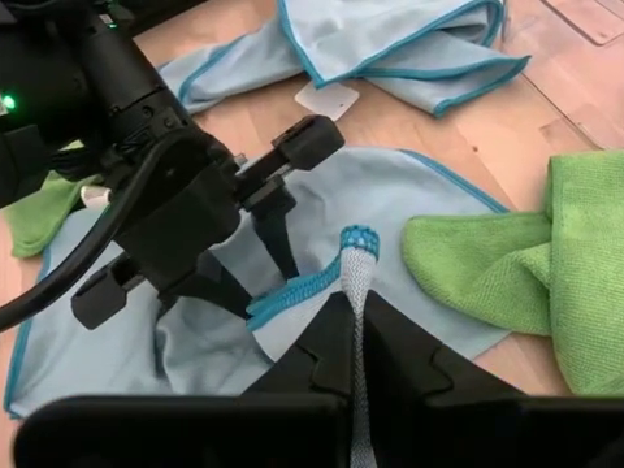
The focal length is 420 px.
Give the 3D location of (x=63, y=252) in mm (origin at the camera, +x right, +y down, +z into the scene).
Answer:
(-206, 16, 344)

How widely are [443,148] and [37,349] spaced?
33.7 centimetres

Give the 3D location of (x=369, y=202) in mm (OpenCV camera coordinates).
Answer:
(42, -23, 306)

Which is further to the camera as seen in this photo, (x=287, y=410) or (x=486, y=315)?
(x=486, y=315)

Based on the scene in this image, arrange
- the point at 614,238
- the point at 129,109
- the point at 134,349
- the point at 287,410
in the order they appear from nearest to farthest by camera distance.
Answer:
the point at 287,410
the point at 129,109
the point at 614,238
the point at 134,349

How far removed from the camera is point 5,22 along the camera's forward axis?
158mm

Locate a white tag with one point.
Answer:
(324, 96)

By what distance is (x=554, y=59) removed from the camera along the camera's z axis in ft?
1.063

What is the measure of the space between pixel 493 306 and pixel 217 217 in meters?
0.163

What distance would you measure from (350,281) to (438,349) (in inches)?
1.24

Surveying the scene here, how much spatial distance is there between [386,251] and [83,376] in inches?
8.98

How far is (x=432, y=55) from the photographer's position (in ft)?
1.102

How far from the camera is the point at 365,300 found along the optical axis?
9.7 centimetres

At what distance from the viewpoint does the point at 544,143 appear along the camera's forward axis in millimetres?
299

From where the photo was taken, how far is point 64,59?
17.8 centimetres

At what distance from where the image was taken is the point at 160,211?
0.184 m

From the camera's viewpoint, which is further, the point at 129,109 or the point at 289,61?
the point at 289,61

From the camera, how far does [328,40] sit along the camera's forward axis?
33.4 centimetres
